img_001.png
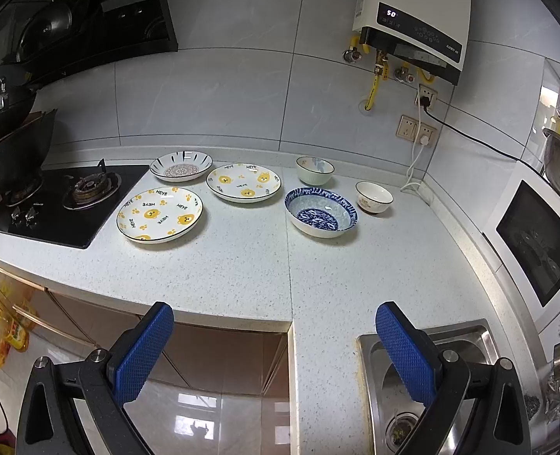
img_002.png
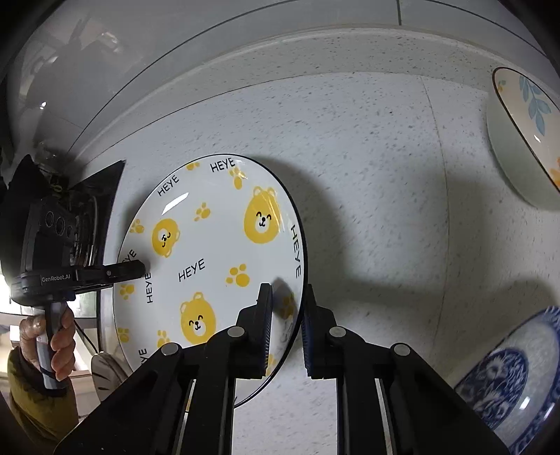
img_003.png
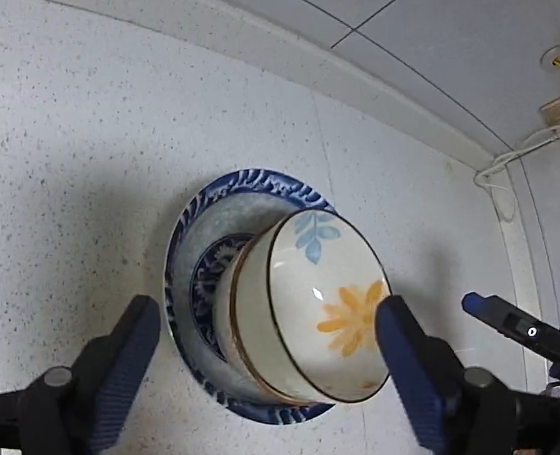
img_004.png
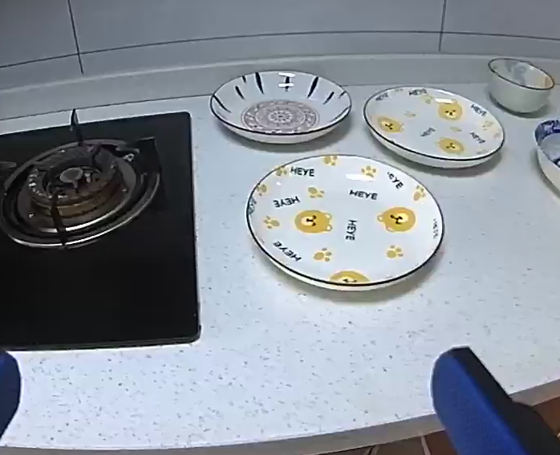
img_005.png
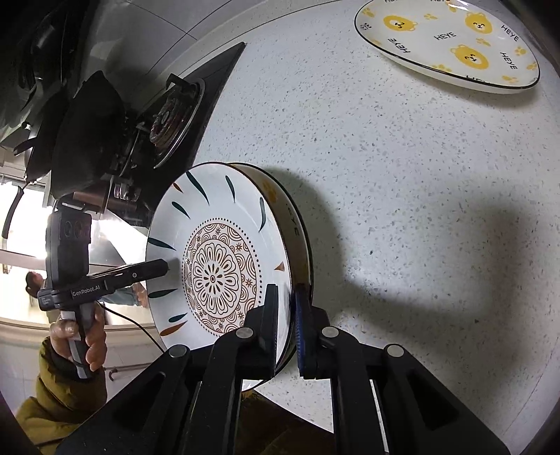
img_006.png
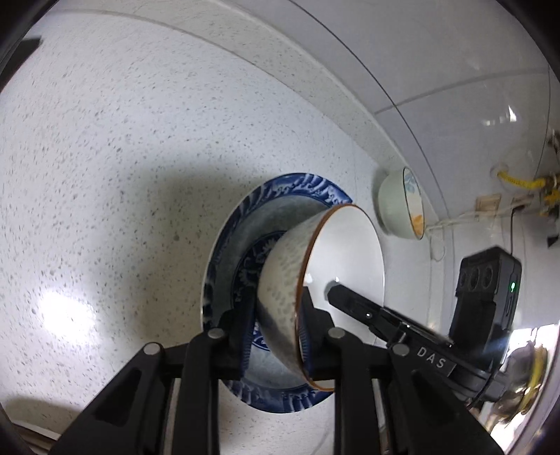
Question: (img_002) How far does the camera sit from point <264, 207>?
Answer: 14.7 centimeters

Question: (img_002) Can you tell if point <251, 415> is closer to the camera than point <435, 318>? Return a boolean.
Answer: False

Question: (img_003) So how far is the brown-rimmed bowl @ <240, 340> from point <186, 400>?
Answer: 7.8 centimeters

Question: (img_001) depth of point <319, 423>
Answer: 23.3 centimeters

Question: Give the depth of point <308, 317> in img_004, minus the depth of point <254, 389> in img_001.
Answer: -32.1 centimeters

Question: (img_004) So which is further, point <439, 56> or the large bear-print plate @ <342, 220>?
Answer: Point <439, 56>

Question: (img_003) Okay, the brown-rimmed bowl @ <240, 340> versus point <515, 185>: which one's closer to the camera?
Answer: The brown-rimmed bowl @ <240, 340>

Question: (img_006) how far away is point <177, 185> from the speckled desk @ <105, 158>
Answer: 5.6 centimeters

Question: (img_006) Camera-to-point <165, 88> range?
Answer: 12.2 centimeters

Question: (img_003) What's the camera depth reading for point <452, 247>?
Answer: 52.6 centimeters

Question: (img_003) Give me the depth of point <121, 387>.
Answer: 8.1 centimeters

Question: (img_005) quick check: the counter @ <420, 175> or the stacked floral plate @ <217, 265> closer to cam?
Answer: The counter

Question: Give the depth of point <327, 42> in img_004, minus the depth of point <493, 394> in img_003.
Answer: 66.8 centimeters

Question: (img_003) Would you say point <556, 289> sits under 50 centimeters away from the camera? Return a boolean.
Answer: False

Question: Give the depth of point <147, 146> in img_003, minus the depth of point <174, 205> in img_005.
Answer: 8.0 centimeters

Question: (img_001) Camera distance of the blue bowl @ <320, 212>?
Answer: 59.3 centimeters

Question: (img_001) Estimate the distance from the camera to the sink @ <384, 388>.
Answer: 26.9 centimeters

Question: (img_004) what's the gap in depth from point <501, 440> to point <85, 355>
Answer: 31.5 centimeters

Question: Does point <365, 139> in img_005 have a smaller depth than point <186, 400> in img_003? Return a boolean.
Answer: True

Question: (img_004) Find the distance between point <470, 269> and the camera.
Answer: 47.6 centimeters

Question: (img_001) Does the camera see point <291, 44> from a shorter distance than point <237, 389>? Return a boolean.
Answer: True

